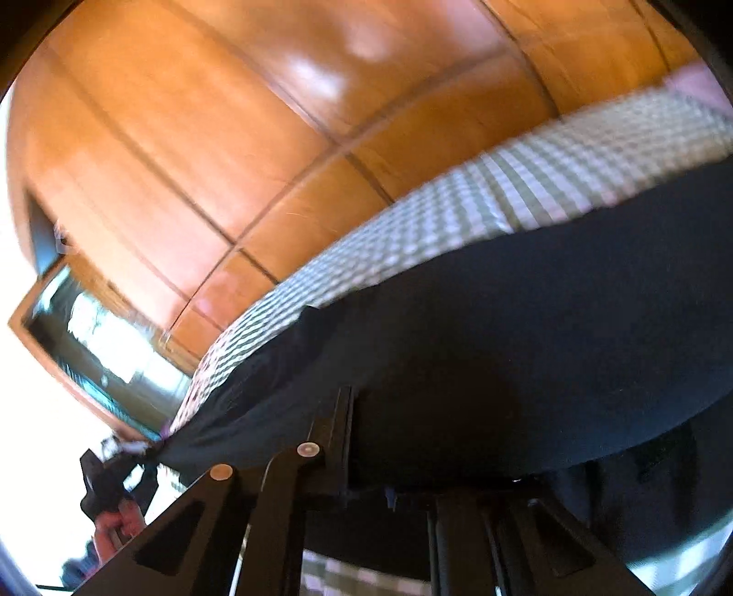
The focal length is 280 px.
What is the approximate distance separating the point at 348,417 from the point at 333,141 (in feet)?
1.564

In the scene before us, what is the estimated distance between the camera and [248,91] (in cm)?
35.3

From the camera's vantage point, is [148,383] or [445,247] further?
[148,383]

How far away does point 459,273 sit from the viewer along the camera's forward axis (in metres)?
0.160

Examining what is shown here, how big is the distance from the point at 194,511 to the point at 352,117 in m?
0.515

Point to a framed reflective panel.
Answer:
(92, 349)

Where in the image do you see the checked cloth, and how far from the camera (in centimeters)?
(412, 229), 31.0 centimeters

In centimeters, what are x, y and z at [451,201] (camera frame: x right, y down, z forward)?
(9.6, -13.5, 29.8)

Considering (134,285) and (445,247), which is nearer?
(445,247)

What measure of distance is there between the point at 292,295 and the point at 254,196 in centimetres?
25.0

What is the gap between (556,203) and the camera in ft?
0.586

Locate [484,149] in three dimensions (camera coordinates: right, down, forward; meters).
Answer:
(0.200, -0.288, 0.390)

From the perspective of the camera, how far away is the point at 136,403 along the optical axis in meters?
2.435

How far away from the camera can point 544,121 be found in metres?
0.323

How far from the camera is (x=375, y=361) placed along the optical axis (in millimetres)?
159

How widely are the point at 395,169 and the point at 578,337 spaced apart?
449mm

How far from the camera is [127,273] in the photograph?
720 millimetres

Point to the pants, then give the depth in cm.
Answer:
(504, 344), 11.3 cm

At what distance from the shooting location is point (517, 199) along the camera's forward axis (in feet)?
0.710

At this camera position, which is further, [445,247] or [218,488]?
[445,247]
